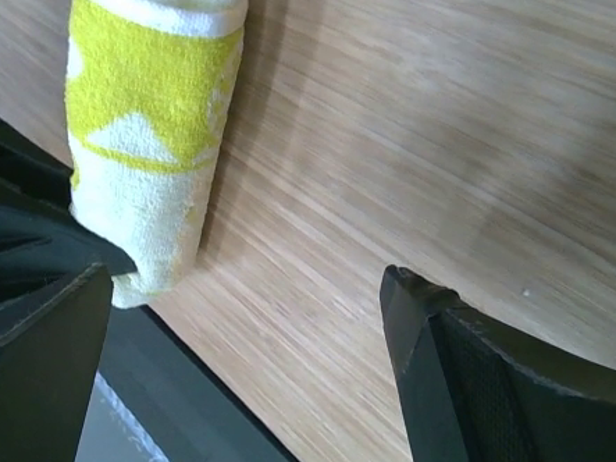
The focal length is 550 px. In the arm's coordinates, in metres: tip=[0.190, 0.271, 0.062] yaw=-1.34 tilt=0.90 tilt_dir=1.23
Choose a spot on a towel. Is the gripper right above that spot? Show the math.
Towel: pixel (157, 16)
Where the gripper would land: (356, 225)
Error right in the picture ≈ -0.048 m
Error up in the picture ≈ 0.064 m
Picture right, in the arm's axes = (cos(yaw), sin(yaw)) = (cos(-1.34), sin(-1.34)) = (0.229, -0.973)
Picture up, in the arm's axes = (-sin(yaw), cos(yaw)) = (0.973, 0.229)
Move = error right × picture right + error up × picture up = -0.048 × (0.229, -0.973) + 0.064 × (0.973, 0.229) = (0.051, 0.061) m
Goal = tip + move = (0.190, 0.271) + (0.051, 0.061) = (0.241, 0.332) m
Length of the move = √(0.051² + 0.061²) = 0.080 m
Lined up (within 0.02 m)? 0.080 ≥ 0.02, so no
